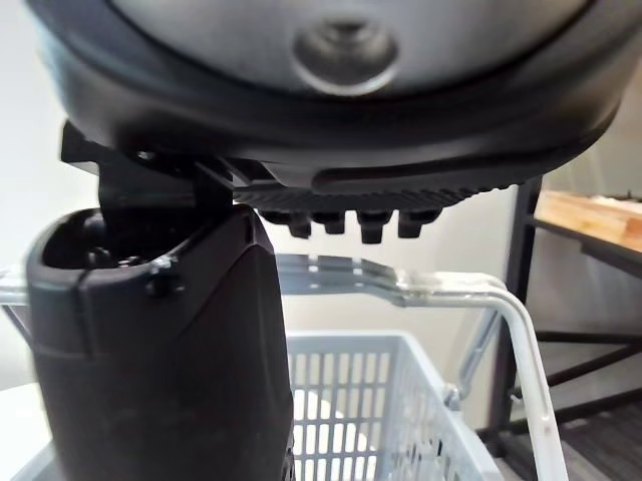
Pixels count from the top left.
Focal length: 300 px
- farther from camera (the spot at [359, 201] vs the wooden board near [593, 215]): the wooden board near [593, 215]
- farther from camera (the spot at [361, 366] vs the spot at [126, 177]): the spot at [361, 366]
- sensor-to-spot at [246, 120] distance: 5.0 cm
- point-to-point distance the wooden board near [593, 215]–the spot at [361, 366]: 68.4 cm
- measured depth of the spot at [73, 127]: 6.2 cm
- the spot at [437, 180] observed depth: 6.4 cm
- 3D dist the spot at [437, 180] to the spot at [73, 127]: 7.6 cm
- distance from camera to the spot at [193, 185]: 6.2 cm
